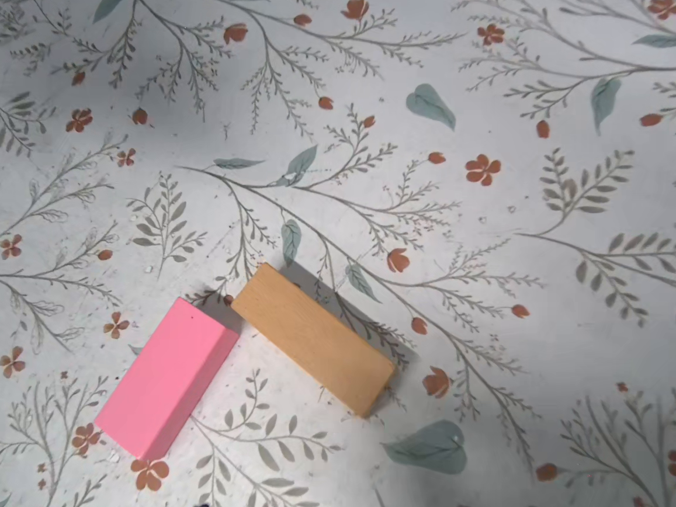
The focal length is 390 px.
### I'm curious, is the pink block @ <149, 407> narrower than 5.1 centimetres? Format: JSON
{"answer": true}

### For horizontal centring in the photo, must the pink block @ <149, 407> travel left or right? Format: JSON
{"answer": "right"}

